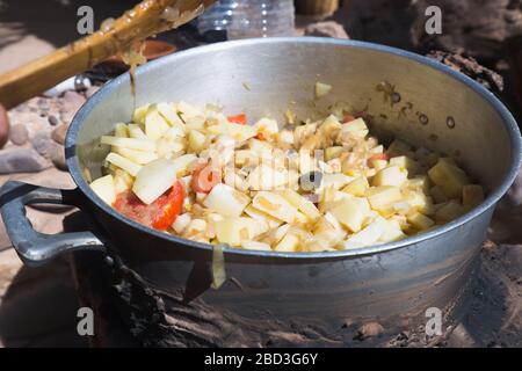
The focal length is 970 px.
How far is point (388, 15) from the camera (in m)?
1.173
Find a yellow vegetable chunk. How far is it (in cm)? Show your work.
Location: (226, 201)
Endpoints: (207, 196), (247, 204)
Size in pixels = √((247 - 207)² + (204 - 196)²) = 41 px
Actual size ≈ 2.8 cm
Distance = focal length × actual size / size in pixels = 970 × 2.8 / 41 = 66.2 cm
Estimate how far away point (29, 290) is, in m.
0.859
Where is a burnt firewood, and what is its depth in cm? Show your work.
Location: (470, 68)
Endpoints: (430, 51), (502, 85)
Size in pixels = √((502 - 430)² + (85 - 51)²) = 80 px
Actual size ≈ 7.4 cm
Distance = focal length × actual size / size in pixels = 970 × 7.4 / 80 = 89.7 cm
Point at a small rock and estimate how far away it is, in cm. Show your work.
Location: (326, 29)
Endpoints: (305, 29), (347, 34)
Size in pixels = √((347 - 305)² + (34 - 29)²) = 42 px
Actual size ≈ 4.9 cm
Distance = focal length × actual size / size in pixels = 970 × 4.9 / 42 = 113.2 cm
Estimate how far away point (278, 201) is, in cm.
65.7
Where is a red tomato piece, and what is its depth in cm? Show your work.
Location: (153, 210)
Endpoints: (116, 209), (182, 204)
Size in pixels = √((182 - 116)² + (209 - 204)²) = 66 px
Actual size ≈ 4.5 cm
Distance = focal length × actual size / size in pixels = 970 × 4.5 / 66 = 66.1 cm
